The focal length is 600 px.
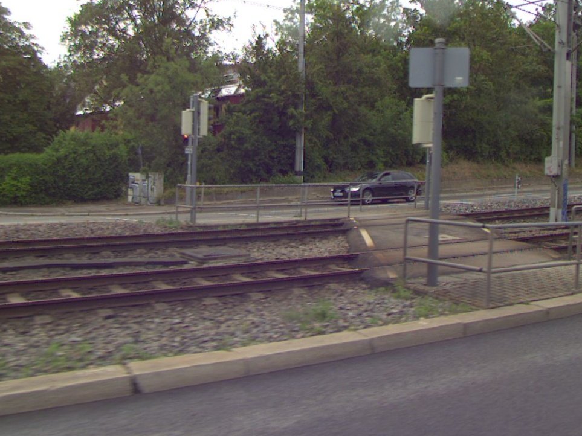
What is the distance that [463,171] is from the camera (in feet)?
124

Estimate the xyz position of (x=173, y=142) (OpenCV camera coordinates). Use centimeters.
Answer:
(-546, -335, 2716)

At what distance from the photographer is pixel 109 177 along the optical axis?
3006cm

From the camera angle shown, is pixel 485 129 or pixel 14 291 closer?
pixel 14 291

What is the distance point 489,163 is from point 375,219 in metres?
28.5

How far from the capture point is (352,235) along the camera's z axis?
12112mm

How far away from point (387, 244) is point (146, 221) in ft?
19.0

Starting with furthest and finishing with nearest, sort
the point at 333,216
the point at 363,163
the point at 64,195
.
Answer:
the point at 363,163 → the point at 64,195 → the point at 333,216

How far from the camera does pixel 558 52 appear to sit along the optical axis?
17.2m

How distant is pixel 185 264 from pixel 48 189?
21848 millimetres

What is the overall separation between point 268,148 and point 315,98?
3.42 m

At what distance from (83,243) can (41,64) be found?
90.7 ft

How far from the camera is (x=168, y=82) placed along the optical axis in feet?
84.8

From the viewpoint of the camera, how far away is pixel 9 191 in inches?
1049

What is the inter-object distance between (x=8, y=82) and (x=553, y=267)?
32.9 m

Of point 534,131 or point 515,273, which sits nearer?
point 515,273

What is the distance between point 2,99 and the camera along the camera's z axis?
3212 centimetres

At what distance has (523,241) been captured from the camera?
11.7 m

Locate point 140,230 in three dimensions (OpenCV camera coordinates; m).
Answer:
(-3.22, 0.26, 12.54)

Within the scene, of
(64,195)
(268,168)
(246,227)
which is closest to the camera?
(246,227)

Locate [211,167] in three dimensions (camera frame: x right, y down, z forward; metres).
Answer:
(-3.85, -2.31, 28.10)

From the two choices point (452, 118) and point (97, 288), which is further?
point (452, 118)

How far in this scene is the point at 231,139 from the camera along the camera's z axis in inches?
1130
